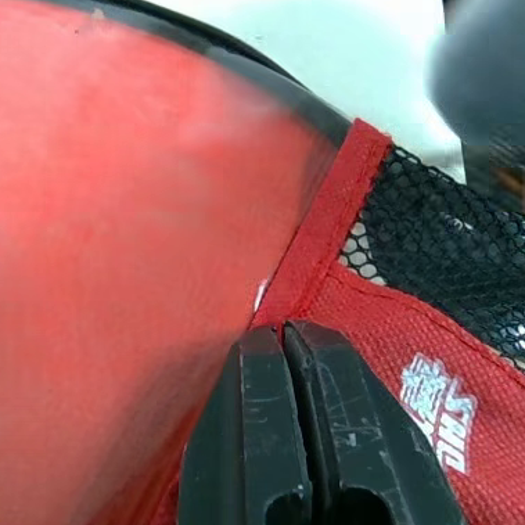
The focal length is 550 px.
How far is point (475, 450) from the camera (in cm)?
10.0
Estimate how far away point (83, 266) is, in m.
0.111
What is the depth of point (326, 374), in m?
0.076
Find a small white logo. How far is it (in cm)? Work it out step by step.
Position in the image: (434, 410)
Edges: (411, 360), (467, 444)
Span in pixels = √((467 - 411)² + (444 - 360)²) = 101 px
Physical span ≈ 1.8 cm
Distance = focal length × physical span / span in pixels = 550 × 1.8 / 101 = 9.8 cm
